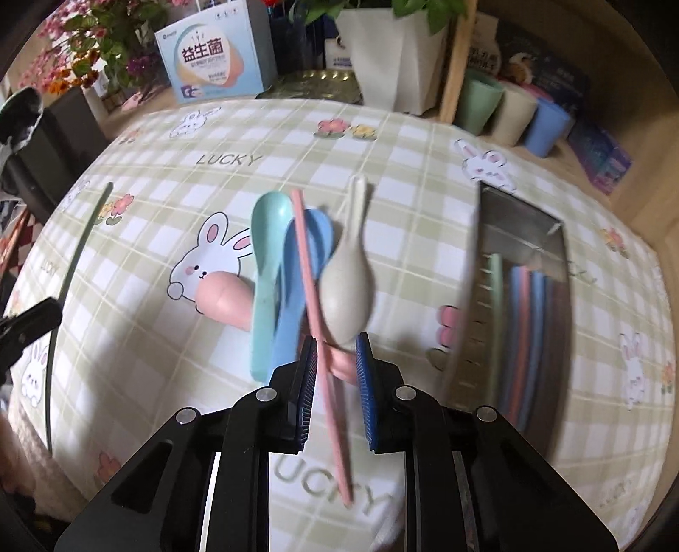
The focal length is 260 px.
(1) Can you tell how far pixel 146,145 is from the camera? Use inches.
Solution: 12.9 in.
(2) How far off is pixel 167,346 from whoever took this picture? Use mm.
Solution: I'd estimate 170 mm.
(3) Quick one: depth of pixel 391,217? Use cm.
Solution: It's 22.0 cm away.
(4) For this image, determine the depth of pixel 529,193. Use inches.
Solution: Pixel 529,193 sits about 9.5 in away.
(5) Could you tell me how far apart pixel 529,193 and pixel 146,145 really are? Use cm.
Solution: Approximately 59.2 cm.
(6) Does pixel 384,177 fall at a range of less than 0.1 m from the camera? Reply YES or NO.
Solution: NO
